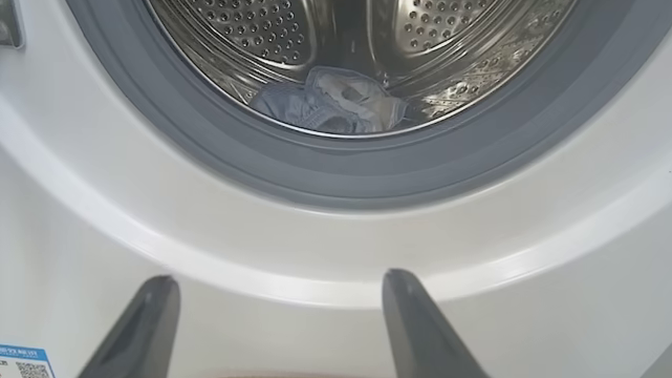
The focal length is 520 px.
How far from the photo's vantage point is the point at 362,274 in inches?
15.18

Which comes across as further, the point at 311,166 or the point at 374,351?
the point at 374,351

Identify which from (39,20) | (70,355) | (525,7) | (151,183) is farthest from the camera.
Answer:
(525,7)

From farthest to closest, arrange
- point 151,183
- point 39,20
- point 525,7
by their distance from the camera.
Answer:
point 525,7 → point 151,183 → point 39,20

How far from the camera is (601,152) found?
332 mm

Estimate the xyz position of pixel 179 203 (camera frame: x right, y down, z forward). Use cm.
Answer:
(-10.5, 1.0, 34.0)

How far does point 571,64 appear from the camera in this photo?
0.310 metres

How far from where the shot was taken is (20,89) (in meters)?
0.282

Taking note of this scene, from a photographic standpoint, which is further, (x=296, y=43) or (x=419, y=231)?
(x=296, y=43)

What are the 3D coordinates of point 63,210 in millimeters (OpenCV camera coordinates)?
(-173, 14, 316)

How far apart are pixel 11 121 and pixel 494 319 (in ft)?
1.171

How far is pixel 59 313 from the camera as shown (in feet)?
1.235

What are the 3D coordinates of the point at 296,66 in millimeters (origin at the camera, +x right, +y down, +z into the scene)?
(-48, -144, 612)

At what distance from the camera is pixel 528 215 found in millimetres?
359

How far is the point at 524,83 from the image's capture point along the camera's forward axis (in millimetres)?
331

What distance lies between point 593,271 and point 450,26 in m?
0.336

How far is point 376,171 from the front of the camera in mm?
340

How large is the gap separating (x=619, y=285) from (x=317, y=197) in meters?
0.225

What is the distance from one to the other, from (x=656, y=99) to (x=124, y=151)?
0.317m

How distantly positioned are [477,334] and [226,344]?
197 mm

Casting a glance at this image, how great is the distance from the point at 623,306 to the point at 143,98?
367mm

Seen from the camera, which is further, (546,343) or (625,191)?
(546,343)

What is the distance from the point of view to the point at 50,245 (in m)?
0.334
